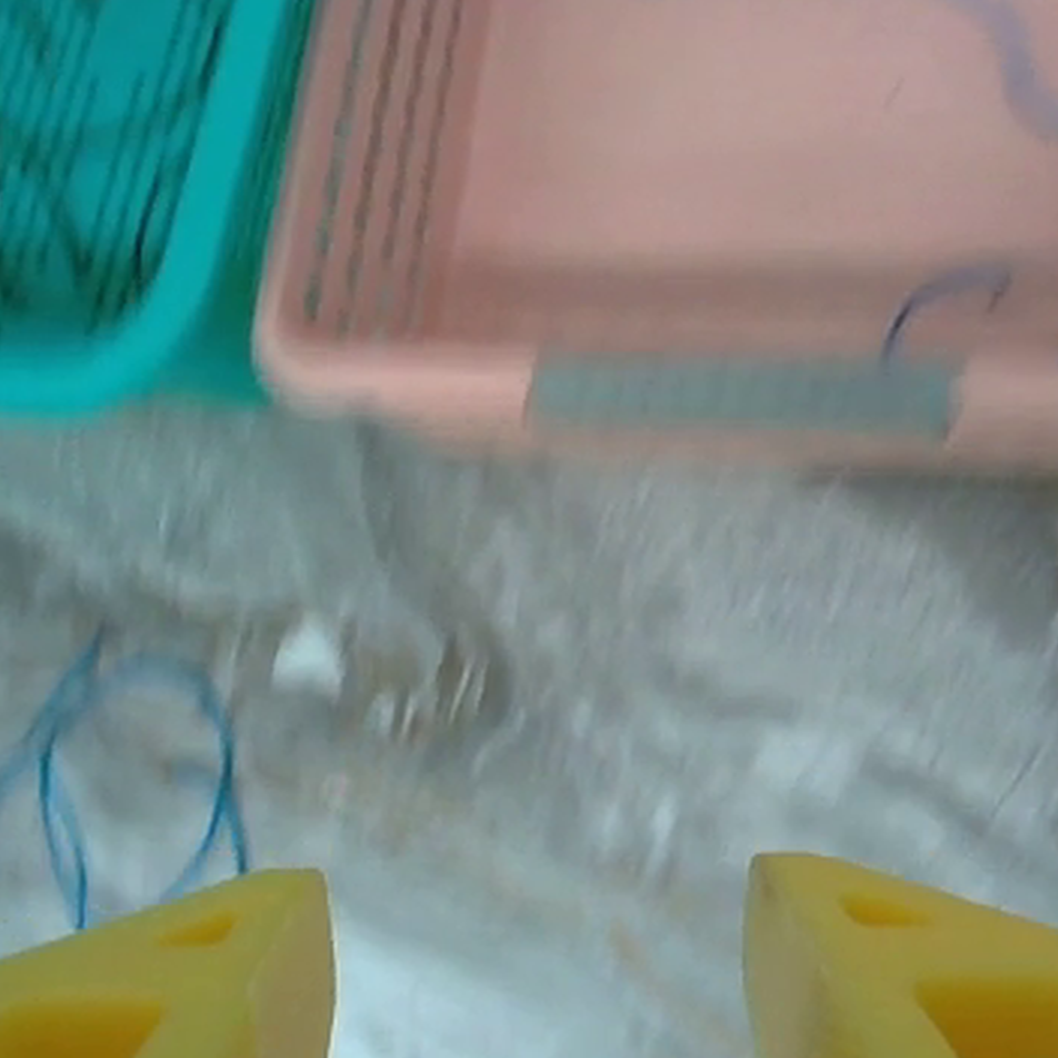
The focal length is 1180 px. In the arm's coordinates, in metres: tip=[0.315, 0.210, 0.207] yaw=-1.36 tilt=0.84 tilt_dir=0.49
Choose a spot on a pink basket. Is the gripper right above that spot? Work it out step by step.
Pink basket: pixel (413, 115)
Spot straight below the gripper: (787, 907)
Error right in the picture ≈ -0.077 m
Error up in the picture ≈ 0.203 m
Picture right, in the arm's axes = (cos(yaw), sin(yaw)) = (cos(-1.36), sin(-1.36)) = (0.209, -0.978)
Picture up, in the arm's axes = (-sin(yaw), cos(yaw)) = (0.978, 0.209)
Move = error right · picture right + error up · picture up = -0.077 · (0.209, -0.978) + 0.203 · (0.978, 0.209) = (0.182, 0.118) m
New position = tip + move = (0.315, 0.210) + (0.182, 0.118) = (0.497, 0.328) m
Length of the move = √(0.182² + 0.118²) = 0.217 m
Lined up (within 0.02 m)? 0.217 ≥ 0.02, so no
